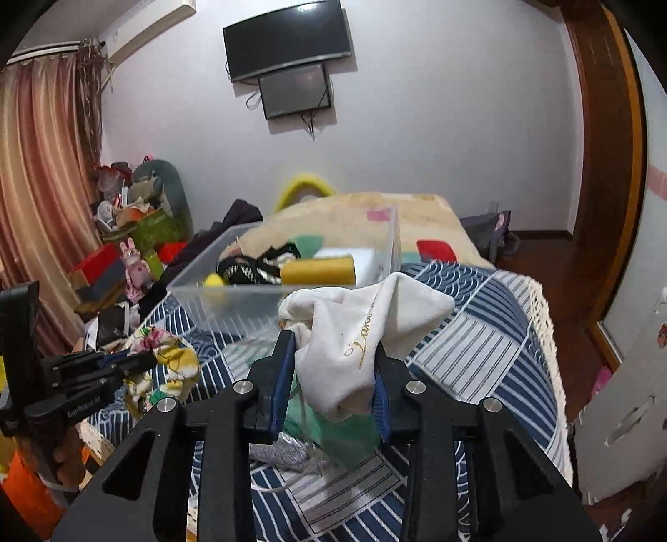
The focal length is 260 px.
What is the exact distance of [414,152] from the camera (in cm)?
136.1

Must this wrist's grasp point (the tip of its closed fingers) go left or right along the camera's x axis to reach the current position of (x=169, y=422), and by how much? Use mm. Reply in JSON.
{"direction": "left", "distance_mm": 46}

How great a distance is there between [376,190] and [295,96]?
0.764 m

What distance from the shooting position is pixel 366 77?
1.132m

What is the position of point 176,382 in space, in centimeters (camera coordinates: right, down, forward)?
(-12.7, 8.8, 17.8)

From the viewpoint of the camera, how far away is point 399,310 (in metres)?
0.115

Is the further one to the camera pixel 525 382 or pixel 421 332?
pixel 525 382

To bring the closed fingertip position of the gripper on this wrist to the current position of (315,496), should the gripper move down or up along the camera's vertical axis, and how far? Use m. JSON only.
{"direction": "down", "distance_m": 0.114}

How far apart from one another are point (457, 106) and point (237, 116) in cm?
135.3

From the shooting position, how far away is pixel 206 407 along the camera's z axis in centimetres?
6.7

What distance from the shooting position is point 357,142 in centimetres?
137.4

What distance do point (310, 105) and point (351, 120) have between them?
256 mm

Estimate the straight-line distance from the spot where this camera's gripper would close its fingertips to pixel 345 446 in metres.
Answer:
0.081

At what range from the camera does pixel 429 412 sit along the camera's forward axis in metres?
0.061

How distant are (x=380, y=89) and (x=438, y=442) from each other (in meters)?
1.608

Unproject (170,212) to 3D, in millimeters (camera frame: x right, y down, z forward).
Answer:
(-1077, -447, 1506)

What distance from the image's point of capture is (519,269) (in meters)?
1.279

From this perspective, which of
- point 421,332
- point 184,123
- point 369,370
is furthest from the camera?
point 184,123

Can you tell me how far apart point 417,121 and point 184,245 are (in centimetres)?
146.3

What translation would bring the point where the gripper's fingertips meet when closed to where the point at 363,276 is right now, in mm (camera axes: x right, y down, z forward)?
(37, -38, 137)

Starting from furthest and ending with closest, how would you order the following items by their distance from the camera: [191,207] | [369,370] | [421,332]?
[191,207]
[421,332]
[369,370]

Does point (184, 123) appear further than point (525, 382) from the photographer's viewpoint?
Yes

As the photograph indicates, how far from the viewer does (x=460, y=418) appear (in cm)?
6.2

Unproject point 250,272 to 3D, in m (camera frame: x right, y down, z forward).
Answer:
(-0.084, -0.005, 0.276)

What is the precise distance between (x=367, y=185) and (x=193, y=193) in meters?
1.236

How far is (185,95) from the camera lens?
1217 millimetres

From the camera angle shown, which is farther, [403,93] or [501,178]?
[501,178]
